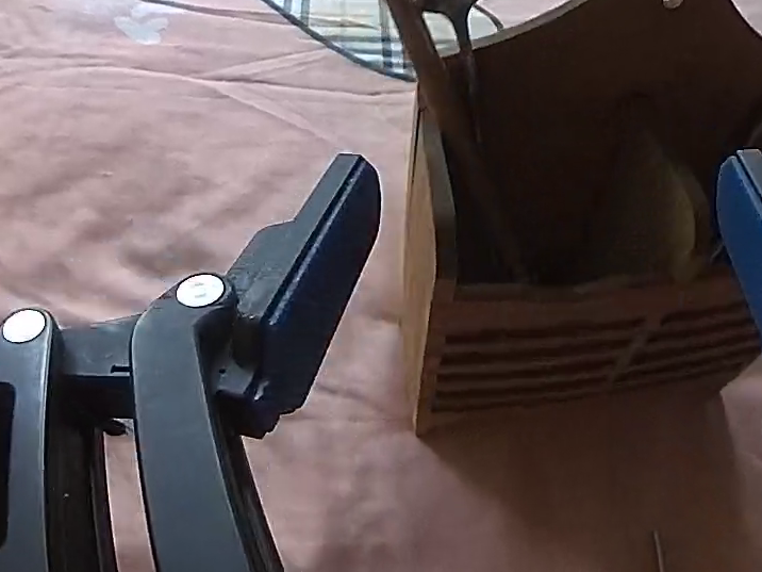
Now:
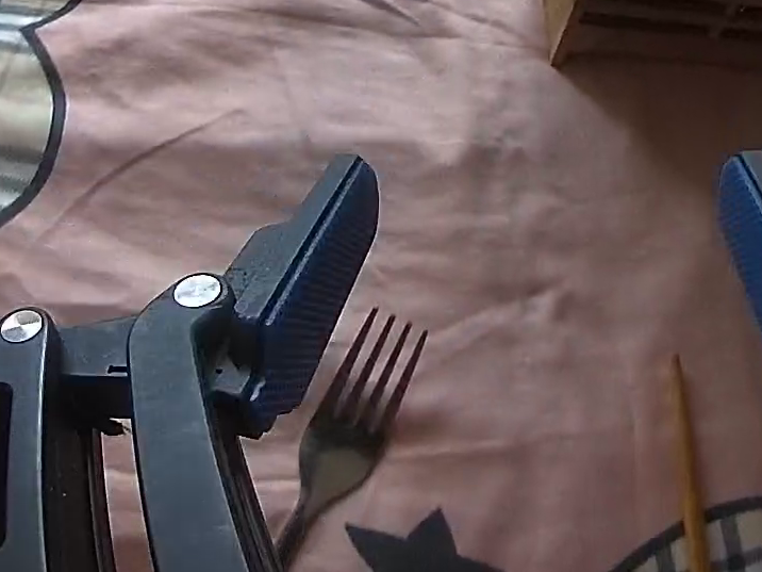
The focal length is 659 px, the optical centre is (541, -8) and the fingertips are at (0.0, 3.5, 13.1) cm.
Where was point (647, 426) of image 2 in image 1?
out of view
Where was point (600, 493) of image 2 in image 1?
out of view
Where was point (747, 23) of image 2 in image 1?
[638, 380]
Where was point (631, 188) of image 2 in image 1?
out of view
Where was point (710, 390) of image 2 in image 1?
out of view
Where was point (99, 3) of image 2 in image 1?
out of view
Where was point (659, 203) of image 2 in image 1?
out of view
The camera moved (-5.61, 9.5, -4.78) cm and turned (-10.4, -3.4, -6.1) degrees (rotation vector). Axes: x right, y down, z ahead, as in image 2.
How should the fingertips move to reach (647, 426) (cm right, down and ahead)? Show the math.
Match in image 1: out of view, so can't triangulate
Depth by eye: about 18.1 cm
Right of the camera: about 3.5 cm
Down from the camera: about 14.3 cm
From the fingertips = (right, down, depth) - fingertips = (3.5, 14.3, 18.1) - (0.0, 3.5, 13.1) = (3.5, 10.8, 5.0) cm
Between the fingers? no
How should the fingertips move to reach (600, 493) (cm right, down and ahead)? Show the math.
Match in image 1: out of view, so can't triangulate
Depth by eye: about 16.1 cm
Right of the camera: about 1.9 cm
Down from the camera: about 15.6 cm
From the fingertips = (right, down, depth) - fingertips = (1.9, 15.6, 16.1) - (0.0, 3.5, 13.1) = (1.9, 12.1, 3.0) cm
Between the fingers? no
